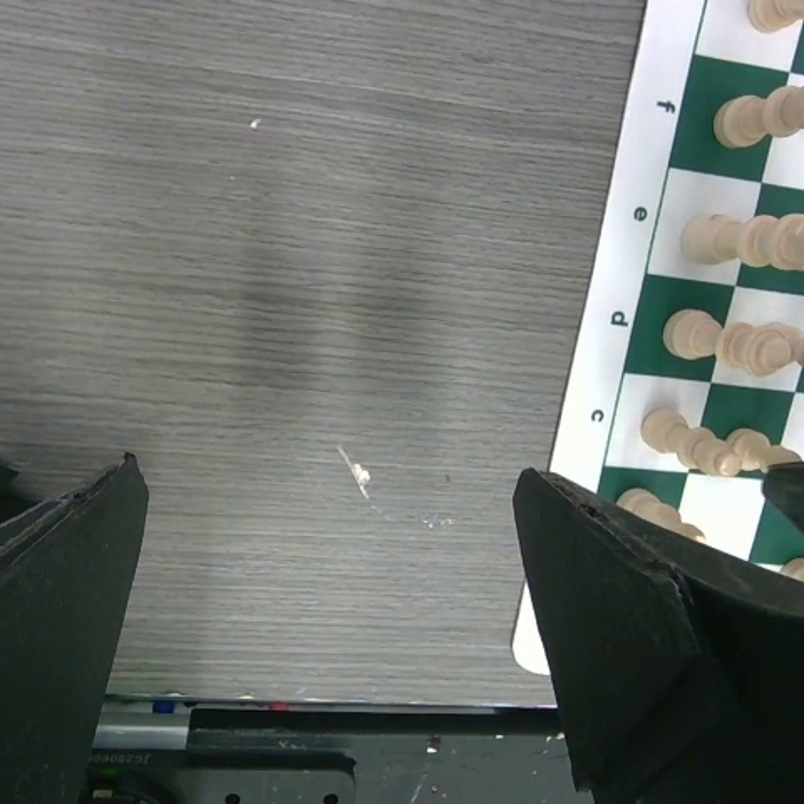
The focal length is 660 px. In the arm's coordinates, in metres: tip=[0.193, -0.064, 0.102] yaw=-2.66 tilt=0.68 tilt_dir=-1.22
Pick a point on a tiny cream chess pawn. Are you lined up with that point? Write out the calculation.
Tiny cream chess pawn: pixel (791, 109)
Where the gripper would land if lowered vertically: (307, 405)
Error right in the picture ≈ 0.144 m
Error up in the picture ≈ 0.097 m
Picture right, in the arm's axes = (cos(yaw), sin(yaw)) = (cos(-2.66), sin(-2.66)) = (-0.886, -0.463)
Picture up, in the arm's axes = (-sin(yaw), cos(yaw)) = (0.463, -0.886)
Move = error right · picture right + error up · picture up = 0.144 · (-0.886, -0.463) + 0.097 · (0.463, -0.886) = (-0.083, -0.153) m
New position = tip + move = (0.193, -0.064) + (-0.083, -0.153) = (0.110, -0.217) m
Distance to move = √((-0.083)² + (-0.153)²) = 0.174 m
Lined up (within 0.02 m)? 0.174 ≥ 0.02, so no
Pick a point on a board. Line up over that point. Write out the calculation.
Board: pixel (702, 54)
Where the gripper would land if lowered vertically: (307, 405)
Error right in the picture ≈ 0.135 m
Error up in the picture ≈ 0.121 m
Picture right, in the arm's axes = (cos(yaw), sin(yaw)) = (cos(-2.66), sin(-2.66)) = (-0.886, -0.463)
Picture up, in the arm's axes = (-sin(yaw), cos(yaw)) = (0.463, -0.886)
Move = error right · picture right + error up · picture up = 0.135 · (-0.886, -0.463) + 0.121 · (0.463, -0.886) = (-0.064, -0.170) m
New position = tip + move = (0.193, -0.064) + (-0.064, -0.170) = (0.129, -0.234) m
Distance to move = √((-0.064)² + (-0.170)²) = 0.182 m
Lined up before the move (within 0.02 m)? 0.182 ≥ 0.02, so no
